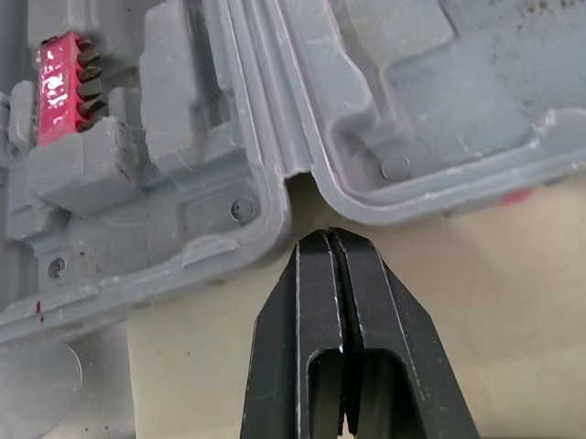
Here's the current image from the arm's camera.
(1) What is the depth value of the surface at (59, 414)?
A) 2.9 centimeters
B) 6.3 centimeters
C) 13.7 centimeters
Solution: C
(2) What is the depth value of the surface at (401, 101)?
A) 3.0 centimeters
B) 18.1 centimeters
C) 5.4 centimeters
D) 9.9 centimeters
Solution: D
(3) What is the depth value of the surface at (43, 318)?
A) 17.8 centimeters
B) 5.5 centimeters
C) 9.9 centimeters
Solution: C
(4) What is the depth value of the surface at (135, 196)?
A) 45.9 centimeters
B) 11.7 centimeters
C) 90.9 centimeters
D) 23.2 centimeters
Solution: B
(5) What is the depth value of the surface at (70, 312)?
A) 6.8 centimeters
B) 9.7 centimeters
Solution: B
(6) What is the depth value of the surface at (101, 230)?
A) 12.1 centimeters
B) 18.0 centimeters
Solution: A
